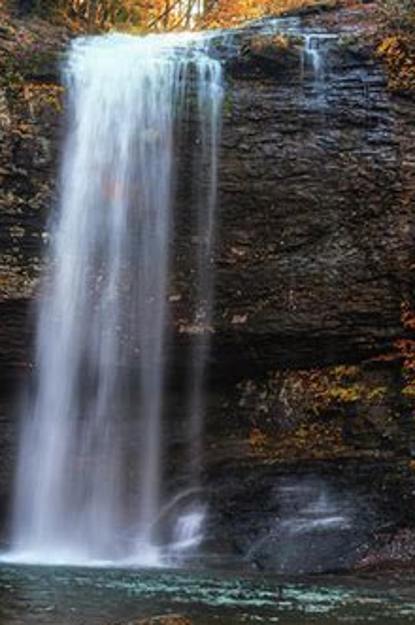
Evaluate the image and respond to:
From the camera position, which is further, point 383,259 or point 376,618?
point 383,259

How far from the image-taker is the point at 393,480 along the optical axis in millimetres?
13060

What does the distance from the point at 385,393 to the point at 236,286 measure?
263 centimetres

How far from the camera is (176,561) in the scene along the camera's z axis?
12659mm

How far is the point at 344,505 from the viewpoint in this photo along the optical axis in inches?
516

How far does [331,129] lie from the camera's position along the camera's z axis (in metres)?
13.4

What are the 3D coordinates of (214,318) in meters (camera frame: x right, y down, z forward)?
(0.09, 0.07, 13.45)

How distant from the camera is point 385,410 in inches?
527

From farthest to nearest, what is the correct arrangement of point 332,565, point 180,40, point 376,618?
point 180,40
point 332,565
point 376,618

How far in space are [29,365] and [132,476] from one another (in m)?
2.32

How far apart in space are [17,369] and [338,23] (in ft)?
25.0

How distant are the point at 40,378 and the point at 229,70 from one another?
5513mm

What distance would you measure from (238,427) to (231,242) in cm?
281

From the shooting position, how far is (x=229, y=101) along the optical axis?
13.5 metres

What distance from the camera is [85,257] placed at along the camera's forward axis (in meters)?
13.2

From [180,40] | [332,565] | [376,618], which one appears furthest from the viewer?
[180,40]

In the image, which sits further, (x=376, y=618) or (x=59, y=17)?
(x=59, y=17)

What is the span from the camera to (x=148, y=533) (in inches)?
528

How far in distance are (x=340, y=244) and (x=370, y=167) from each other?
1.23m

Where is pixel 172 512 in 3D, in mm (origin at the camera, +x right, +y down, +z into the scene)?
(-536, 2911, 13597)

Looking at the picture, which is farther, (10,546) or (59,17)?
(59,17)

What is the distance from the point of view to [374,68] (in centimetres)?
1380

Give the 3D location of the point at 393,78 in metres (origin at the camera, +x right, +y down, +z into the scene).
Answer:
(2.83, -3.58, 13.74)
